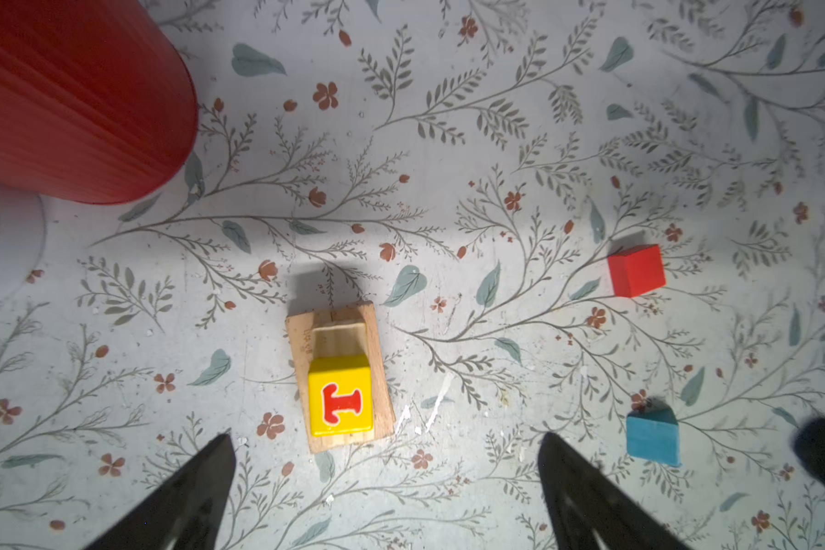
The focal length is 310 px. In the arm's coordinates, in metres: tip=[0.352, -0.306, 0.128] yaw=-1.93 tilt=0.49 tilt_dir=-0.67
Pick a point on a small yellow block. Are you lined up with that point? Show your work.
Small yellow block: pixel (341, 396)
Spot straight below the gripper: (365, 391)
Gap right in the picture ~ -0.011 m
Gap up in the picture ~ -0.002 m
Picture right, in the arm's axes = (cos(yaw), sin(yaw)) = (cos(-1.93), sin(-1.93)) = (-0.352, -0.936)
Picture up, in the arm's axes = (-sin(yaw), cos(yaw)) = (0.936, -0.352)
Move = gap right * picture right + gap up * picture up = -0.011 * (-0.352, -0.936) + (-0.002) * (0.936, -0.352) = (0.002, 0.011) m
Goal = tip + move = (0.352, -0.306) + (0.002, 0.011) = (0.354, -0.295) m
Length of the move = sqrt(0.002**2 + 0.011**2) = 0.011 m
Lined up (within 0.02 m)? 0.011 < 0.02, so yes
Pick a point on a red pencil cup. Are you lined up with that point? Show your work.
Red pencil cup: pixel (72, 96)
Spot straight below the gripper: (365, 391)
Gap right in the picture ~ -0.107 m
Gap up in the picture ~ 0.111 m
Picture right, in the arm's axes = (cos(yaw), sin(yaw)) = (cos(-1.93), sin(-1.93)) = (-0.352, -0.936)
Picture up, in the arm's axes = (-sin(yaw), cos(yaw)) = (0.936, -0.352)
Move = gap right * picture right + gap up * picture up = -0.107 * (-0.352, -0.936) + 0.111 * (0.936, -0.352) = (0.142, 0.061) m
Goal = tip + move = (0.352, -0.306) + (0.142, 0.061) = (0.494, -0.245) m
Length of the move = sqrt(0.142**2 + 0.061**2) = 0.155 m
Lined up (within 0.02 m)? 0.155 >= 0.02, so no
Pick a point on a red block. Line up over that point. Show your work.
Red block: pixel (637, 264)
Spot straight below the gripper: (365, 391)
Gap right in the picture ~ 0.202 m
Gap up in the picture ~ 0.058 m
Picture right, in the arm's axes = (cos(yaw), sin(yaw)) = (cos(-1.93), sin(-1.93)) = (-0.352, -0.936)
Picture up, in the arm's axes = (-sin(yaw), cos(yaw)) = (0.936, -0.352)
Move = gap right * picture right + gap up * picture up = 0.202 * (-0.352, -0.936) + 0.058 * (0.936, -0.352) = (-0.017, -0.209) m
Goal = tip + move = (0.352, -0.306) + (-0.017, -0.209) = (0.335, -0.515) m
Length of the move = sqrt((-0.017)**2 + (-0.209)**2) = 0.210 m
Lined up already (within 0.02 m)? 0.210 >= 0.02, so no
